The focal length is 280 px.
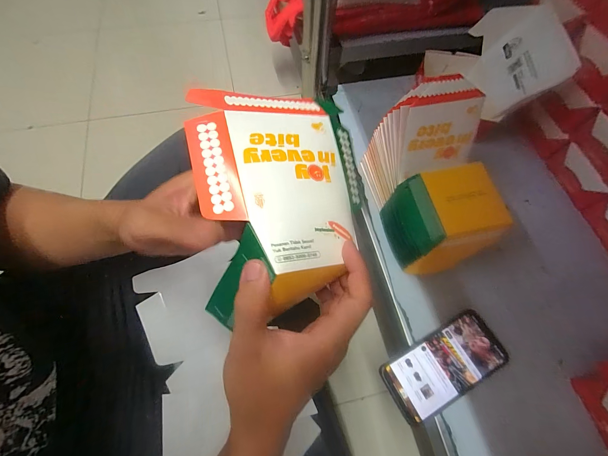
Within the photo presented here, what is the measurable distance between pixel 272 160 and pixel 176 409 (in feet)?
1.155

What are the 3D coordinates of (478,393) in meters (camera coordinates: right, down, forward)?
(0.248, 0.236, 0.403)

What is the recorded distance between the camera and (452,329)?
1.336 feet

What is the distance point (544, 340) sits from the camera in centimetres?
41.8

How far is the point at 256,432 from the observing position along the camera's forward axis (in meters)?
0.200

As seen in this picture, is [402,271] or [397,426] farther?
[397,426]

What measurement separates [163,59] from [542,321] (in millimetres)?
1344

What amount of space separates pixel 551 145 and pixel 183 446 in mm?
761

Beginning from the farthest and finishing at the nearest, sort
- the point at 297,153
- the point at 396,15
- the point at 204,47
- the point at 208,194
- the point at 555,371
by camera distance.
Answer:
1. the point at 204,47
2. the point at 396,15
3. the point at 555,371
4. the point at 297,153
5. the point at 208,194

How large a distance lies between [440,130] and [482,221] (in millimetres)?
129

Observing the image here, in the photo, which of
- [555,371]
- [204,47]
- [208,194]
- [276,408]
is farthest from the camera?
[204,47]

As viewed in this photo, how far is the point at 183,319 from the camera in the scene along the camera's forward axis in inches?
17.11

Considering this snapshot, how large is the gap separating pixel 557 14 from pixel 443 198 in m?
0.428

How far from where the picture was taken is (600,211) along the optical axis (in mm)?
477

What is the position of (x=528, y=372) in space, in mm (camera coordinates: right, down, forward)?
(318, 206, 403)

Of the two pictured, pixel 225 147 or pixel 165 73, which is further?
pixel 165 73

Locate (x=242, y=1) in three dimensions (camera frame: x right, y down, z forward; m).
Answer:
(-0.234, -0.863, 1.083)

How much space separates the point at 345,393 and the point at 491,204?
42.8 cm

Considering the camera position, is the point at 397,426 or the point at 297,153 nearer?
the point at 297,153

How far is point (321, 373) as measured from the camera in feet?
0.700

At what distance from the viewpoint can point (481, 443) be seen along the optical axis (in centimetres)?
37.3

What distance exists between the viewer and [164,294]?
0.434 metres

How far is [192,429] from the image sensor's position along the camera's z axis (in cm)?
35.7
